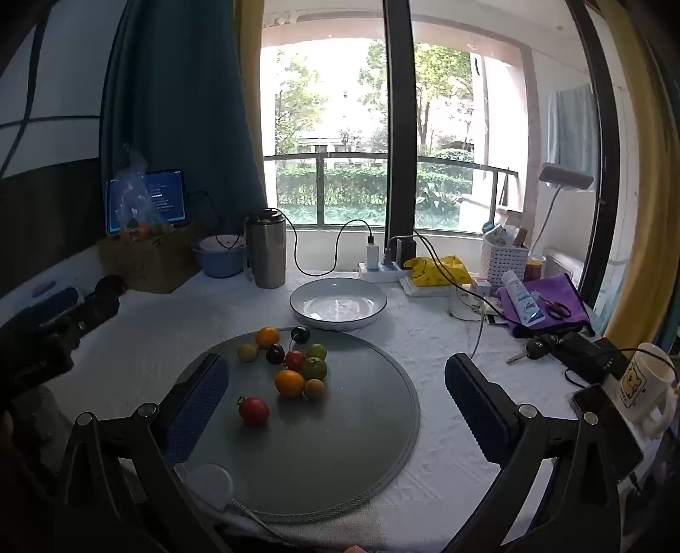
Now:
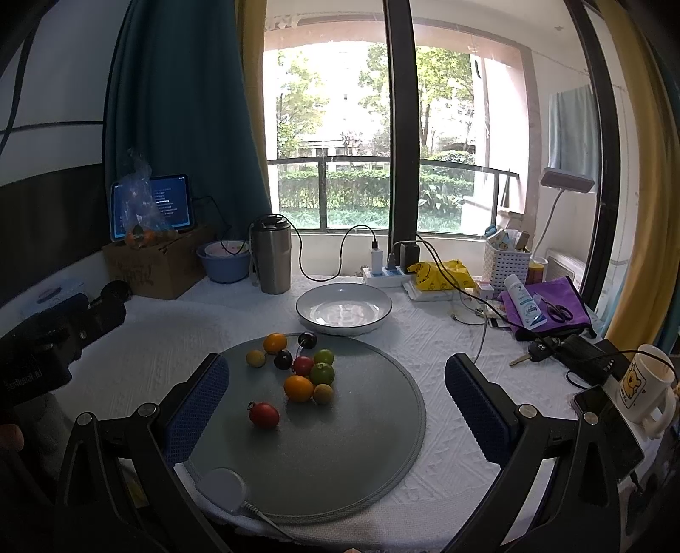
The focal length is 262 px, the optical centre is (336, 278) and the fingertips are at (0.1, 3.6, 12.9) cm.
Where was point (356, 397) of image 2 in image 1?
[348, 392]
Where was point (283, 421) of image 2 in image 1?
[273, 416]
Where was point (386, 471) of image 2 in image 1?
[378, 470]
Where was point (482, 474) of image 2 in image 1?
[478, 474]
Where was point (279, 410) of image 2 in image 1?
[269, 405]
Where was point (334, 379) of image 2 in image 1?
[326, 374]
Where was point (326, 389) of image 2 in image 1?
[317, 384]
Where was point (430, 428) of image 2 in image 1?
[424, 425]
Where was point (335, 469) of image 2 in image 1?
[325, 467]
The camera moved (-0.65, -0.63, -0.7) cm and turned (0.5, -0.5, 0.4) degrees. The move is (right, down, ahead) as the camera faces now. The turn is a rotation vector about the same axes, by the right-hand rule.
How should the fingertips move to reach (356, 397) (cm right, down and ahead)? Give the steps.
Match in image 1: (348, 392)
Lens distortion: small
Without the rotation = (348, 392) rotated by (-0.5, 0.5, -0.4) degrees = (351, 395)
Disparity in x = 351 - 356 = -5 px, too small to triangulate
Estimated depth: about 30.4 cm
Right of the camera: about 2.5 cm
Down from the camera: about 14.9 cm
From the fingertips = (right, down, depth) - fingertips = (2.5, 14.9, 30.4) - (0.1, 3.6, 12.9) = (2.4, 11.3, 17.5) cm
Is that point where the fingertips would close? no
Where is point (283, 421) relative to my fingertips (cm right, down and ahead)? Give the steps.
Match in image 1: (273, 416)
Lens distortion: too large to triangulate
Estimated depth: about 26.6 cm
Right of the camera: about -6.1 cm
Down from the camera: about 16.5 cm
From the fingertips = (right, down, depth) - fingertips = (-6.1, 16.5, 26.6) - (0.1, 3.6, 12.9) = (-6.2, 12.9, 13.7) cm
Is that point where the fingertips would close? no
